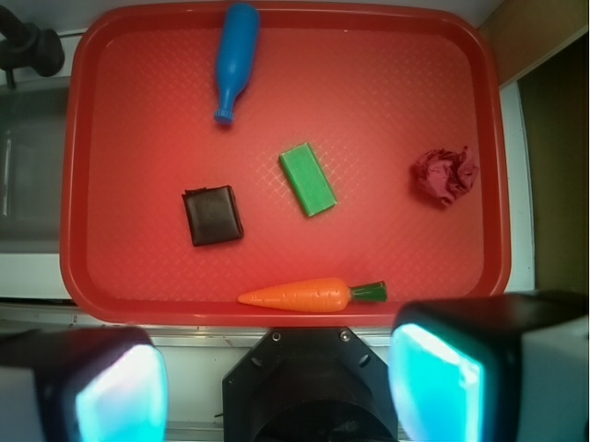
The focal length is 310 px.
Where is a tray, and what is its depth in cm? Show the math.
Position in the image: (277, 36)
Edge pixels: (64, 164), (504, 164)
Apparent size = 504 - 64 = 440 px
Physical size ≈ 41.2 cm
Depth = focal length × physical size / apparent size = 310 × 41.2 / 440 = 29.0 cm
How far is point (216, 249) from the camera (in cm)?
27.7
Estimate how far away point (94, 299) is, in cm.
26.0
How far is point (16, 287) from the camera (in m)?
0.270
